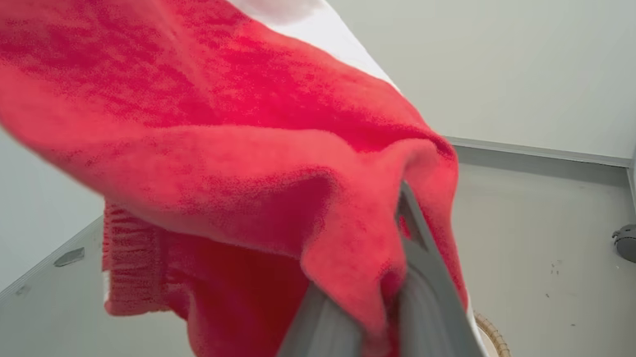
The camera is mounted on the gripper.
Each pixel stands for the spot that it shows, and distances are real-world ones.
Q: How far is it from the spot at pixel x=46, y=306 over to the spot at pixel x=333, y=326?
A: My estimate is 35.6in.
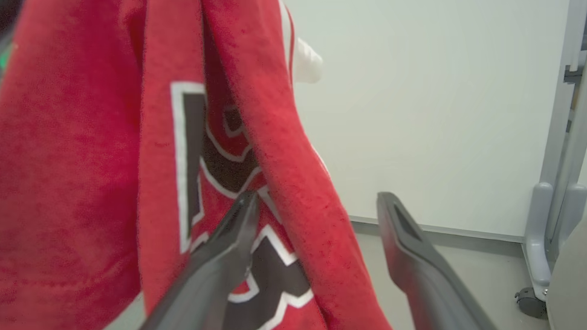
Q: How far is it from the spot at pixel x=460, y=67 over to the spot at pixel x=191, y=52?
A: My estimate is 28.4in.
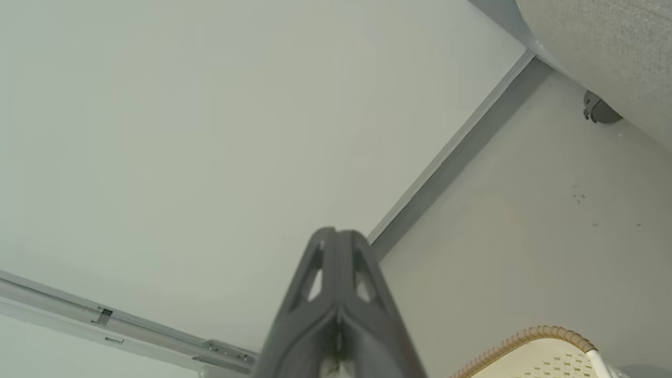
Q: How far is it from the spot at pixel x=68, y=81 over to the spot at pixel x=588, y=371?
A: My estimate is 33.4in.
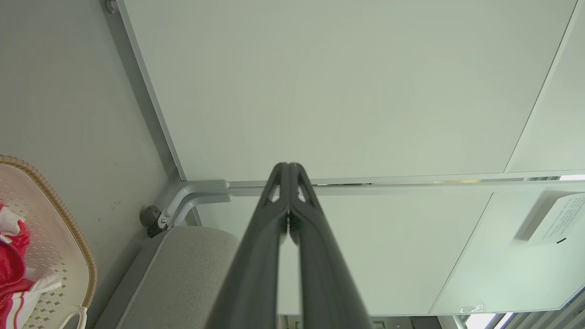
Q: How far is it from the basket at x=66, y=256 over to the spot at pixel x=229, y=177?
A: My estimate is 21.2in.
